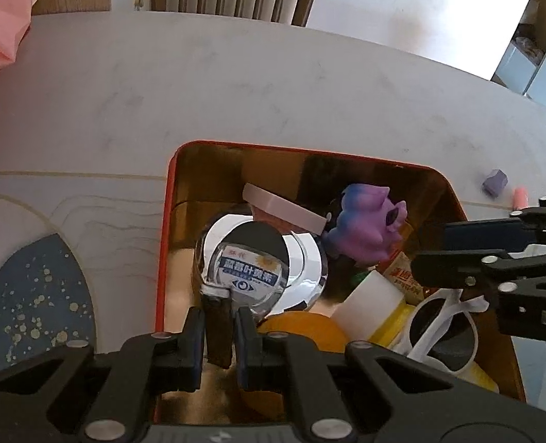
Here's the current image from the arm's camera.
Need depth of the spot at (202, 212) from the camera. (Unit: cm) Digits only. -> 24.9
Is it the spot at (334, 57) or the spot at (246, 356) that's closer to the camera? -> spot at (246, 356)
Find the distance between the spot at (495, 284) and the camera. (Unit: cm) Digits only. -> 13.9
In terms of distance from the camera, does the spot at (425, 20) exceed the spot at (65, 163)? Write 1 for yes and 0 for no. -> 1
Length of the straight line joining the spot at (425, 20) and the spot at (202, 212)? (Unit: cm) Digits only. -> 123.7
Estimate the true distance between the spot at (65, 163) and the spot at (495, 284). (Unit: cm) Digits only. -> 28.5
